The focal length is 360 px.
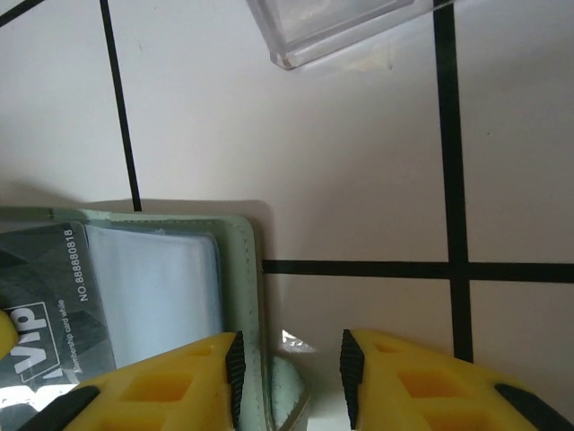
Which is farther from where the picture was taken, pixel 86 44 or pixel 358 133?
pixel 86 44

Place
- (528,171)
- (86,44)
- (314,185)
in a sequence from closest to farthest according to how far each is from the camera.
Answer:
(528,171), (314,185), (86,44)

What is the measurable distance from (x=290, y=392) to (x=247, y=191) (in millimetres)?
60

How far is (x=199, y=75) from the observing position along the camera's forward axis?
10.1 cm

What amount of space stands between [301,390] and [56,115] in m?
0.13

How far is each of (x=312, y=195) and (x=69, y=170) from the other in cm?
10.4

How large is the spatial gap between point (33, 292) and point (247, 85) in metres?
0.11

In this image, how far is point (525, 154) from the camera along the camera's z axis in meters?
0.07

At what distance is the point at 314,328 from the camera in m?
0.10

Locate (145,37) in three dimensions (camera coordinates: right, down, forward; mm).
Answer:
(-43, -56, 108)

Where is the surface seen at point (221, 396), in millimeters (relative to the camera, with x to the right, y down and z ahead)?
(-14, 37, 74)

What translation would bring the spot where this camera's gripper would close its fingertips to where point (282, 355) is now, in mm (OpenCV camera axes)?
(-3, 5, 10)

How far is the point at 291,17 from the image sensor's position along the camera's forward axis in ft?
0.28

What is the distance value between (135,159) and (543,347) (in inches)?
4.83

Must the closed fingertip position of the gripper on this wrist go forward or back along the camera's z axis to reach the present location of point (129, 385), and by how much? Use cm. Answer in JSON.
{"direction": "back", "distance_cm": 2.7}

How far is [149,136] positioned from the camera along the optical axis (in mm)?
114

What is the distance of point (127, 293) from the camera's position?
0.12 metres

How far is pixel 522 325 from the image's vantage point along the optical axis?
73mm

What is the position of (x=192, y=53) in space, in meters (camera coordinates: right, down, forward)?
(-0.027, -0.047, 0.101)

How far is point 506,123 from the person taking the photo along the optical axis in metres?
0.07

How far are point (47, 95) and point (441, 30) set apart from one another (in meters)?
0.14

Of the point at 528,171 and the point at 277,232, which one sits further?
the point at 277,232

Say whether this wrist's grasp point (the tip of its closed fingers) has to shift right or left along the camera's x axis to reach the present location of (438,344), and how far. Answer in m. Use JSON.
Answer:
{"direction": "right", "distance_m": 0.033}

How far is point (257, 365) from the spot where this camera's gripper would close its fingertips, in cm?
1.7

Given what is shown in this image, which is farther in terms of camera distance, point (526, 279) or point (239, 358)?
point (239, 358)

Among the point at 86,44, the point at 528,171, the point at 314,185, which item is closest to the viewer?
the point at 528,171

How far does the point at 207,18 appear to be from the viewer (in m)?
0.10
